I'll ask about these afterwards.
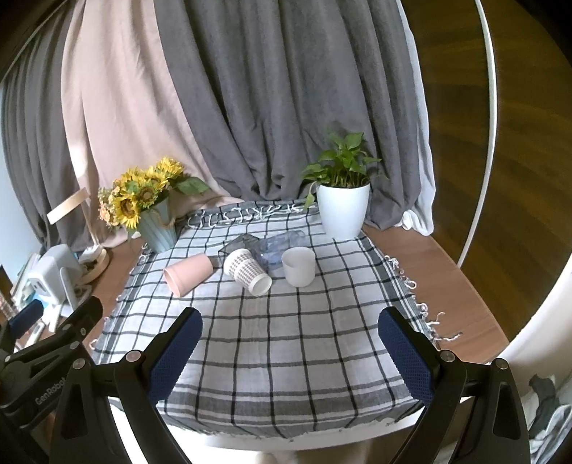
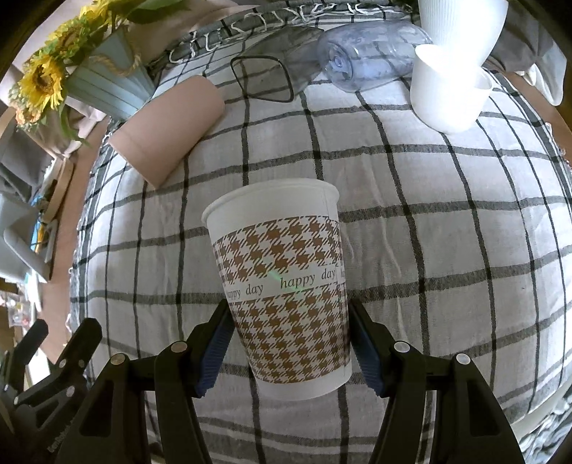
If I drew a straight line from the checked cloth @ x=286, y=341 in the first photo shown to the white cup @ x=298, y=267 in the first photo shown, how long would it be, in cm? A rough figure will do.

14cm.

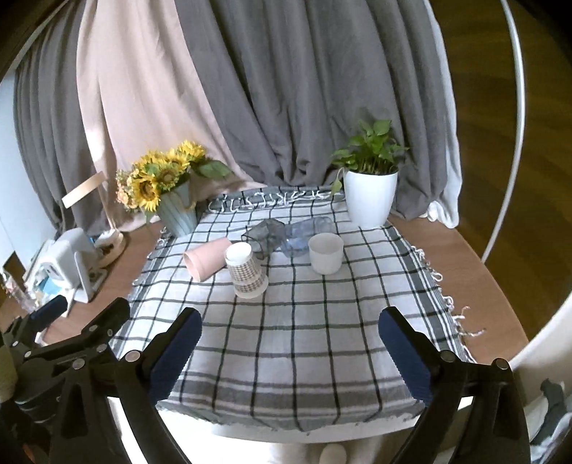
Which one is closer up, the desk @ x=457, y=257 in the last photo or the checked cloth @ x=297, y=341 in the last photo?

The checked cloth.

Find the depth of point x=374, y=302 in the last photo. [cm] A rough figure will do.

36cm.

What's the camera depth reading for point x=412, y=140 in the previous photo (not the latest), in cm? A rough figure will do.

15cm.

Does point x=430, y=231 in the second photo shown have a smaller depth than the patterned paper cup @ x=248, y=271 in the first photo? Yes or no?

Yes.

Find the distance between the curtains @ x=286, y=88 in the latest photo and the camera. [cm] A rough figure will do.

53cm.

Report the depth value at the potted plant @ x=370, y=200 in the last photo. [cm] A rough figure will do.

50cm.

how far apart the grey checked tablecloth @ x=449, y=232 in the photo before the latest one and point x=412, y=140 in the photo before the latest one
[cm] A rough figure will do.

8cm.

